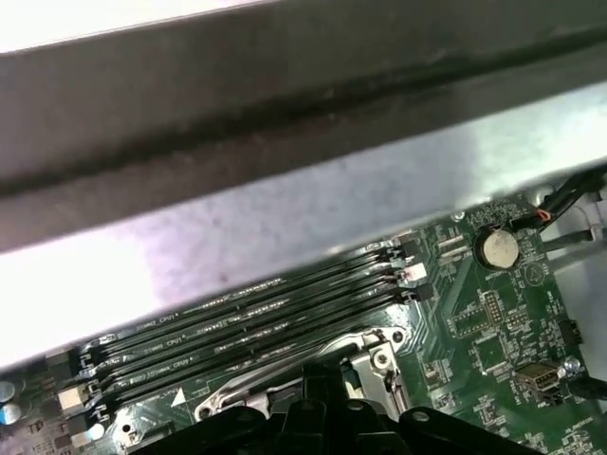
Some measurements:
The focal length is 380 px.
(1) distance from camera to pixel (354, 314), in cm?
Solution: 17.6 cm
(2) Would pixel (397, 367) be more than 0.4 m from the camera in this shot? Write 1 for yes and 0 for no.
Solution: 0
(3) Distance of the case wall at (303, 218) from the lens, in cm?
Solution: 2.7 cm
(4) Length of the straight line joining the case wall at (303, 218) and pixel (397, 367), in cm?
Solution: 16.8 cm
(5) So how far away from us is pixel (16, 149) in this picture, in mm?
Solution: 23 mm
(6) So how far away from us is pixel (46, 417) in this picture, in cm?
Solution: 15.2 cm
